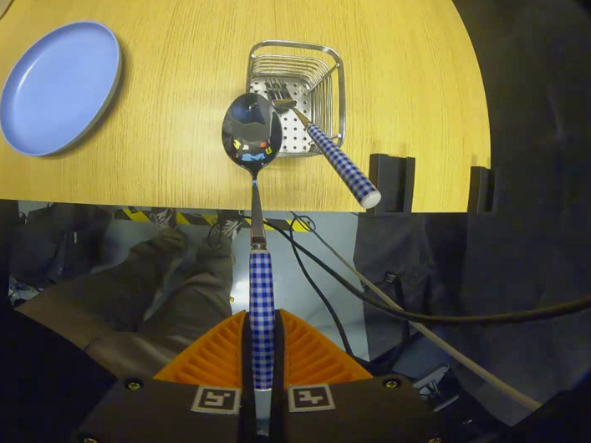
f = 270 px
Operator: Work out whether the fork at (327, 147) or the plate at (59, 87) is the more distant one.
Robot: plate
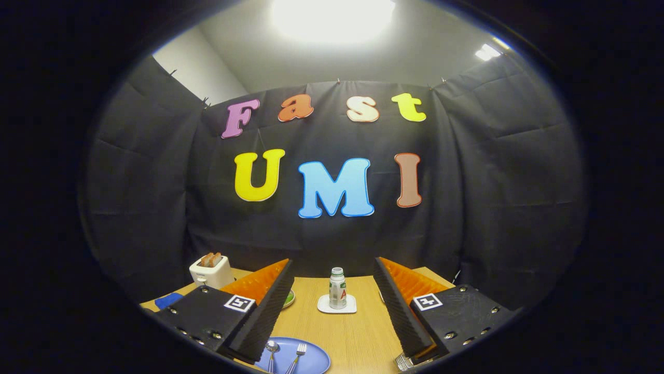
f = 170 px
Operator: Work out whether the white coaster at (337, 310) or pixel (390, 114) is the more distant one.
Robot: pixel (390, 114)
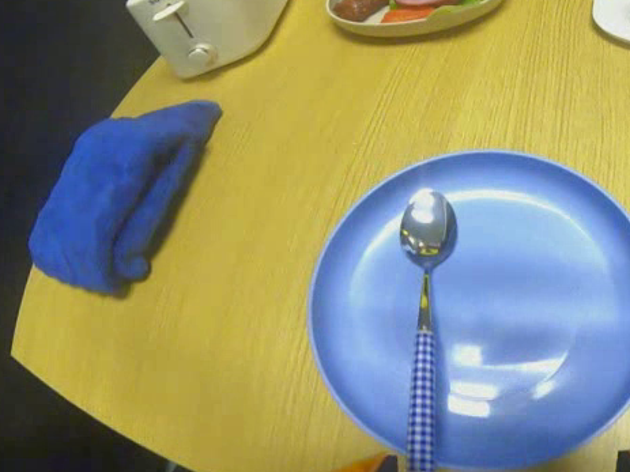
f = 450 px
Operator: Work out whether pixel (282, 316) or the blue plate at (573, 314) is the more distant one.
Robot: pixel (282, 316)
